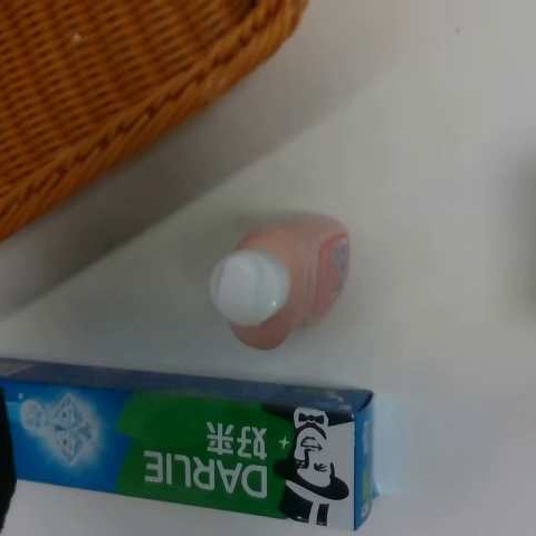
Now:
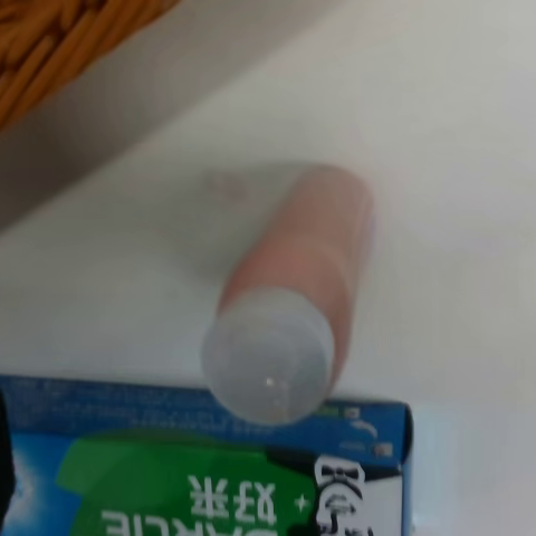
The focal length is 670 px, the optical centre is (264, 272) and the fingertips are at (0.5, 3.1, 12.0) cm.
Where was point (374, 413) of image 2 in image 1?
[345, 393]
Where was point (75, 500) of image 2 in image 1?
[126, 442]
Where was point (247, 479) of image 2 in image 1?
[247, 425]
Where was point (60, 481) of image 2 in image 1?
[118, 428]
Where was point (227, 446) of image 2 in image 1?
[235, 401]
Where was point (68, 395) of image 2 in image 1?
[131, 375]
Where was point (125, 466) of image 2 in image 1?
[164, 414]
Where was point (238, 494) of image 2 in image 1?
[240, 436]
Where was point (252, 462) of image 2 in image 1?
[251, 411]
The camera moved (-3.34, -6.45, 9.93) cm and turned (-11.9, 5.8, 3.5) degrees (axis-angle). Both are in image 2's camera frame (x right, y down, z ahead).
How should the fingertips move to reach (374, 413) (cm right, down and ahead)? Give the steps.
Same point in image 1: (345, 393)
Lens distortion: small
Corrected for the turn = (345, 393) rotated by (11.9, -5.8, -3.5) degrees = (279, 249)
Shift in y = 249 - 413 = -164 px
Pixels from centre = 249 - 272 = -23 px
Depth = (focal length * move down - pixels from centre * move ahead) / shift = (670 * (-6.45) - (-23) * 9.93) / (-164) = (-4321.5 - (-228.39)) / (-164) = -4093.11 / (-164) = 25.0 cm
Right of the camera = (x - centre x) * depth / focal length = (374 - 264) * 25.0 / 670 = 4.1 cm
Down from the camera = (y - centre y) * depth / focal length = (413 - 272) * 25.0 / 670 = 5.3 cm
Offset = (right, down, depth) - fingertips = (4.1, 5.3, 25.0) - (0.5, 3.1, 12.0) = (3.6, 2.2, 13.0) cm
Would the fingertips close on that exact spot? no
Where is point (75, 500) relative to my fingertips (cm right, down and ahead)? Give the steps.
Same point in image 1: (126, 442)
Lens distortion: small
Corrected for the turn = (126, 442) rotated by (11.9, -5.8, -3.5) degrees = (65, 312)
Shift in y = 312 - 500 = -188 px
Pixels from centre = 312 - 272 = 40 px
Depth = (focal length * move down - pixels from centre * move ahead) / shift = (670 * (-6.45) - 40 * 9.93) / (-188) = (-4321.5 - 397.2) / (-188) = -4718.7 / (-188) = 25.1 cm
Right of the camera = (x - centre x) * depth / focal length = (75 - 264) * 25.1 / 670 = -7.1 cm
Down from the camera = (y - centre y) * depth / focal length = (500 - 272) * 25.1 / 670 = 8.5 cm
Offset = (right, down, depth) - fingertips = (-7.1, 8.5, 25.1) - (0.5, 3.1, 12.0) = (-7.6, 5.4, 13.1) cm
Would the fingertips close on that exact spot? no
